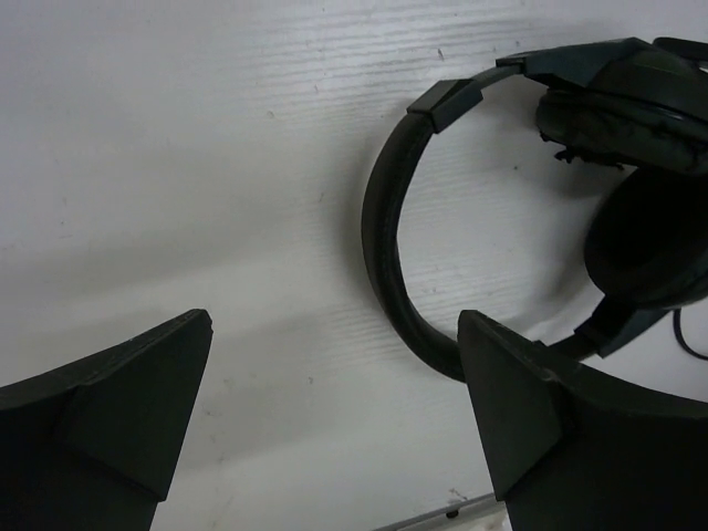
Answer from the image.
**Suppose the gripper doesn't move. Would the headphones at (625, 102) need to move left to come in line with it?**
Yes

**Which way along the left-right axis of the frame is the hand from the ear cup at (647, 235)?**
Left

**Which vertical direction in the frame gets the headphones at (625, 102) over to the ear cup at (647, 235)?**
Down

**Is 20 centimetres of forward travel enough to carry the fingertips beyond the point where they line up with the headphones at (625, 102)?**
Yes

